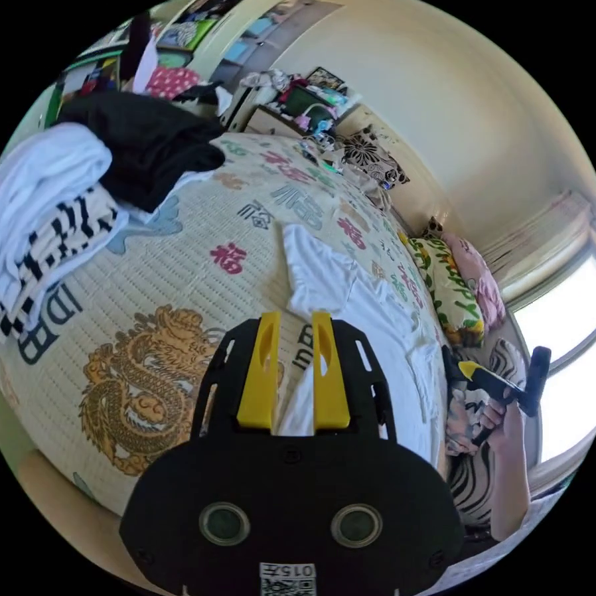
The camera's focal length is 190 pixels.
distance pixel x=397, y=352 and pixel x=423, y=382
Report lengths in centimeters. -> 16.2
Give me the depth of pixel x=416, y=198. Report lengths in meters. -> 1.515
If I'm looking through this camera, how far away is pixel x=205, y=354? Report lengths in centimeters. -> 16.4
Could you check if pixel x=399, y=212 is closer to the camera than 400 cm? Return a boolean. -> True
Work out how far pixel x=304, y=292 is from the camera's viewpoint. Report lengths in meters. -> 0.288
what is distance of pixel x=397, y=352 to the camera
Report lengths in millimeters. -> 382
